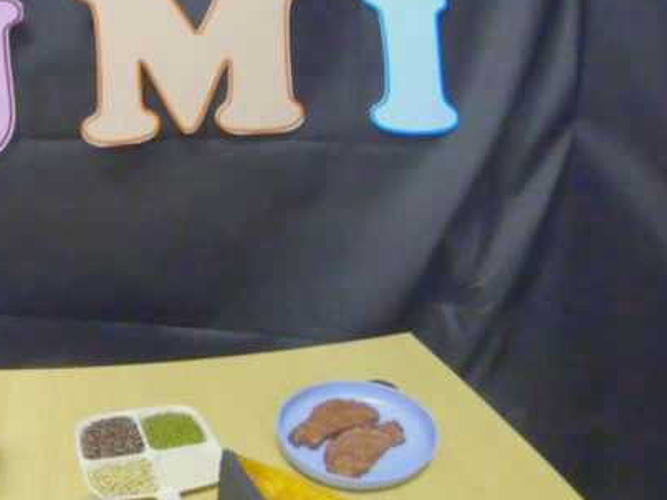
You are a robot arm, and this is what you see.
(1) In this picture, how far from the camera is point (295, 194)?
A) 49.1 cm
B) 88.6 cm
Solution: B
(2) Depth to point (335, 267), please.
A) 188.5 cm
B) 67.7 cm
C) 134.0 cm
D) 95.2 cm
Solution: D
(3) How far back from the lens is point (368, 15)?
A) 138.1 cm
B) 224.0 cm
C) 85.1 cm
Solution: C
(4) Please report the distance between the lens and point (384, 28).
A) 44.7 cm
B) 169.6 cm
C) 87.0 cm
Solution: C
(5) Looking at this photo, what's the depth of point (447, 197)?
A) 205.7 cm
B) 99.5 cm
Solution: B
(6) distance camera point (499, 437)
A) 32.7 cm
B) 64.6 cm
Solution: B
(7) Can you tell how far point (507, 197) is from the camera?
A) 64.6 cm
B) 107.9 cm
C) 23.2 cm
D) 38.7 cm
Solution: B
